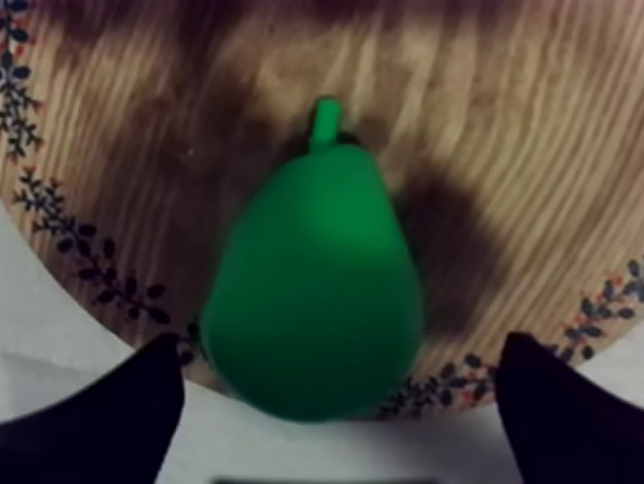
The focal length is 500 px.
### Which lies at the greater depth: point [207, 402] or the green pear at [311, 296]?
point [207, 402]

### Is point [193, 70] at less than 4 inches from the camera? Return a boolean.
false

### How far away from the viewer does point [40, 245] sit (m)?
approximately 0.164 meters

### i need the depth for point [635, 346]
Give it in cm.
approximately 18.6 centimeters

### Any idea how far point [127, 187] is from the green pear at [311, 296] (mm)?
approximately 82 millimeters

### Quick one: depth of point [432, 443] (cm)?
approximately 20.2 centimeters

